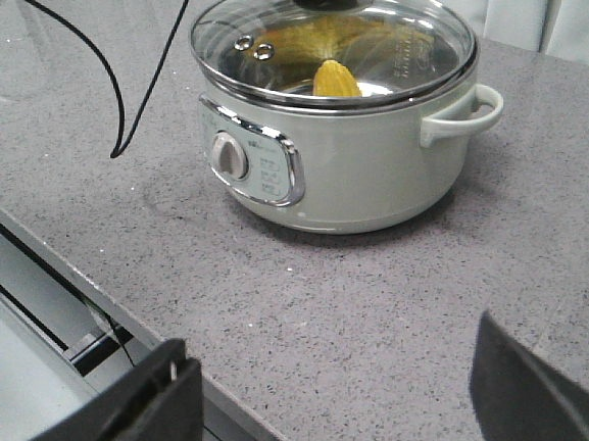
Question: If the fingers spread to 6.6 cm, is the round knob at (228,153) narrow enough for them?
Answer: yes

Question: With respect to the lid at (402,58), what is the relative position of the round knob at (228,153) along the camera's left/right, up/down and forward/back axes?
Answer: left by 15.5 cm, down by 11.5 cm, back by 11.8 cm

Question: Answer right or left: where is the corn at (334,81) relative to the round knob in the photo?
Answer: right

Question: On the image's horizontal axis, does the pot handle fall left or right of the round knob?
Answer: right

